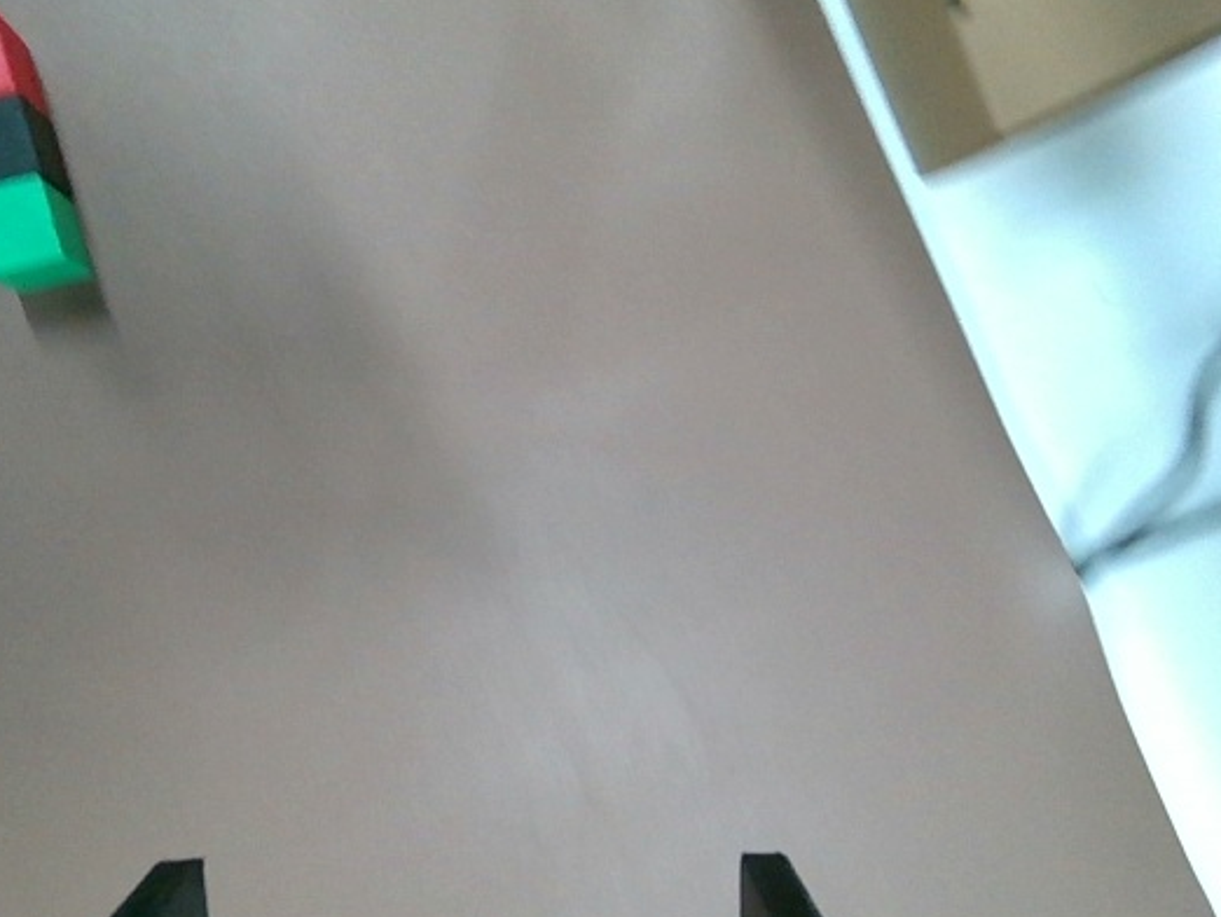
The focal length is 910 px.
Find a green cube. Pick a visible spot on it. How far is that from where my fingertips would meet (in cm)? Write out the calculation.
Where the fingertips would meet: at (474, 871), depth ≈ 16.4 cm
Green cube: at (22, 223), depth ≈ 37.1 cm
Forward = object depth - fingertip depth = 37.1 - 16.4 = 20.7 cm
Right of the fingertips ≈ -20.1 cm
Down from the fingertips ≈ -19.2 cm
Distance = √(forward² + right² + down²) = √(20.7² + (-20.1)² + (-19.2)²) = 34.7 cm
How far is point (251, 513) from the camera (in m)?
0.425
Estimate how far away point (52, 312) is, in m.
0.408
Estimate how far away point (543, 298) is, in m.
0.432
